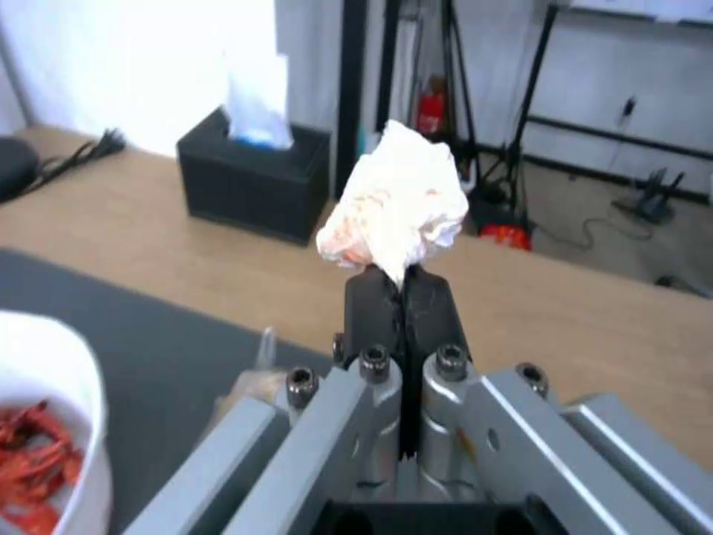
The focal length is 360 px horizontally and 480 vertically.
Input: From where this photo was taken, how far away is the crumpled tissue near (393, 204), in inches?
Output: 4.9
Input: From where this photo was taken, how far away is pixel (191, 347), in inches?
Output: 16.0
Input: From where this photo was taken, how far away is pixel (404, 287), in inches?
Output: 4.9
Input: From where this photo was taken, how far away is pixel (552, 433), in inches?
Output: 2.6
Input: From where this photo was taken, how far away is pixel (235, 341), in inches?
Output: 16.4
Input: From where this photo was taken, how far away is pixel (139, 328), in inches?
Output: 16.3
